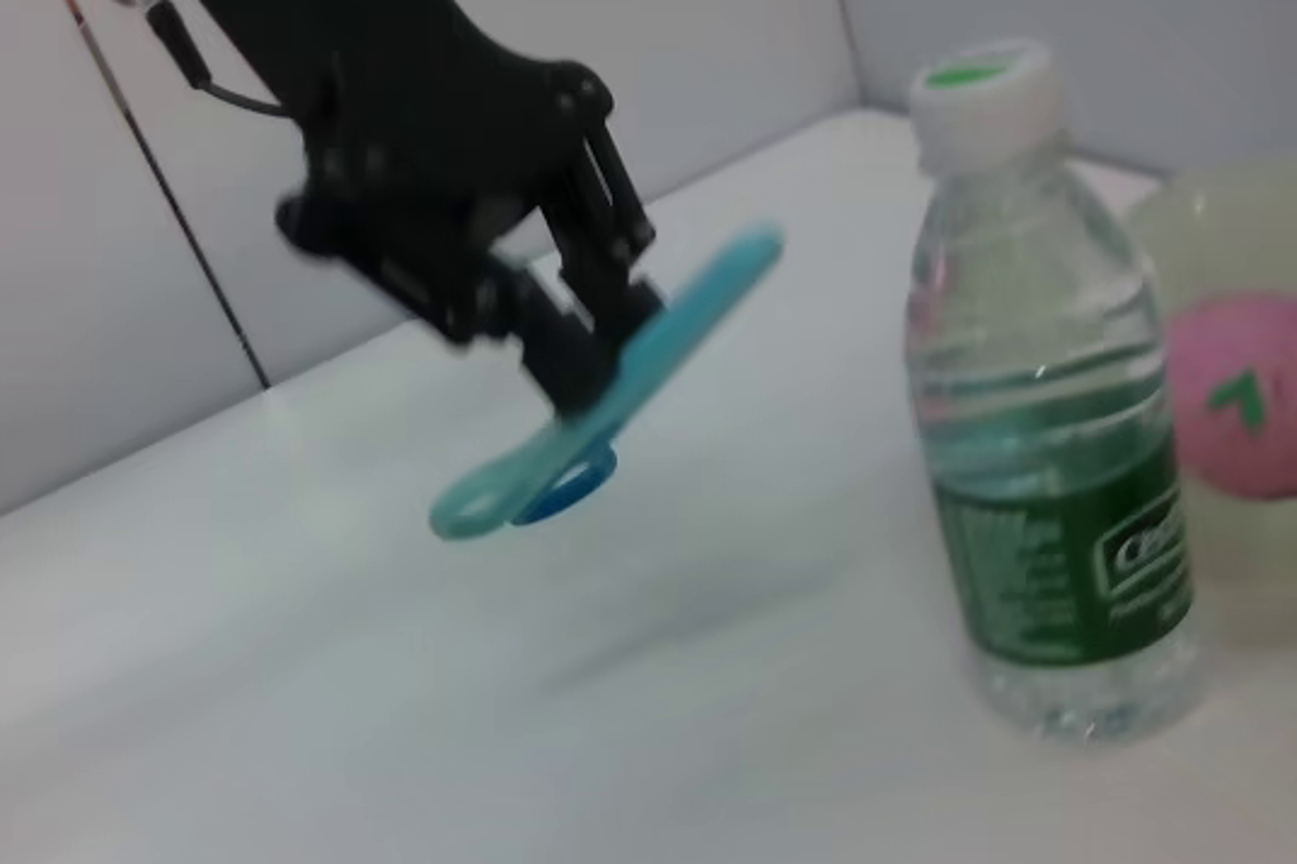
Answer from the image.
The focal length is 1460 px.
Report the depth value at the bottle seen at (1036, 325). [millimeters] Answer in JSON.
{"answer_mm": 340}
